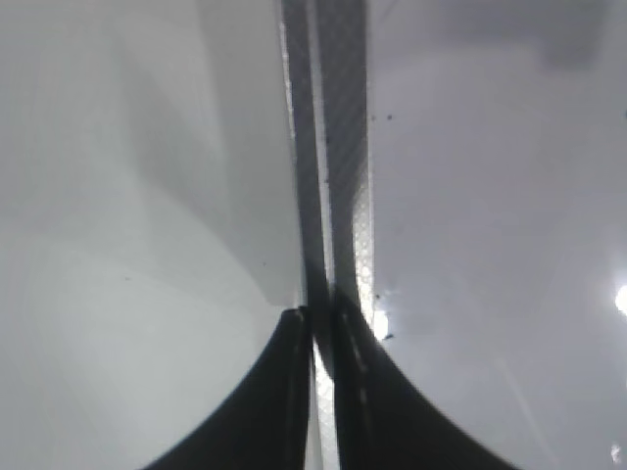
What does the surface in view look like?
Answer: Smooth, pale grey and shiny
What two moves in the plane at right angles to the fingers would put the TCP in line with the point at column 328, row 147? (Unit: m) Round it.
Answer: Right: 0.00 meters, up: 0.05 meters
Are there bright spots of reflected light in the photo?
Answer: Yes, there are
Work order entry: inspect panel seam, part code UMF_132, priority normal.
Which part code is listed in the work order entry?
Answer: The part code listed is UMF_132.
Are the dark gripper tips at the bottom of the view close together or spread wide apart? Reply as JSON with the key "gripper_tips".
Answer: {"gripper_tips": "close together"}
